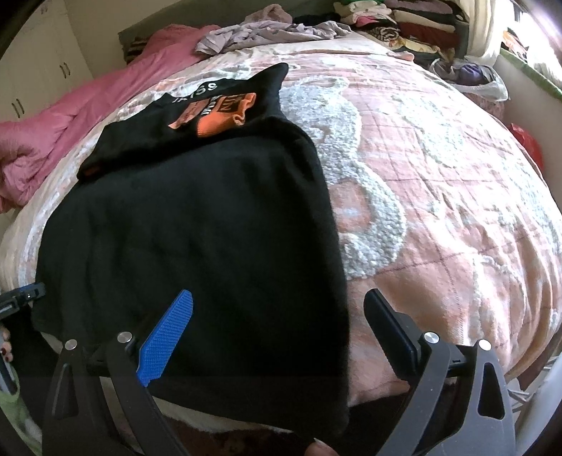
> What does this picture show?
A black garment is spread out on a bed with a pink and white patterned cover, with piles of folded cloth at the far side and dark gripper parts in the foreground.
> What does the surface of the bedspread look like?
It has a quilted, bumpy texture with pale swirling floral shapes on pink.
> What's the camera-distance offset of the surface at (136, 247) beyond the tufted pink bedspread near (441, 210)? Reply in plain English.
Close to 2.1cm.
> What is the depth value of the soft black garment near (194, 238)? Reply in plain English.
Around 15.2cm.
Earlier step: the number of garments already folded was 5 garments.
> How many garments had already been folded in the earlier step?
5 garments had already been folded.
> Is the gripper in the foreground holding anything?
No, nothing can be seen held between the dark gripper fingers in the foreground.
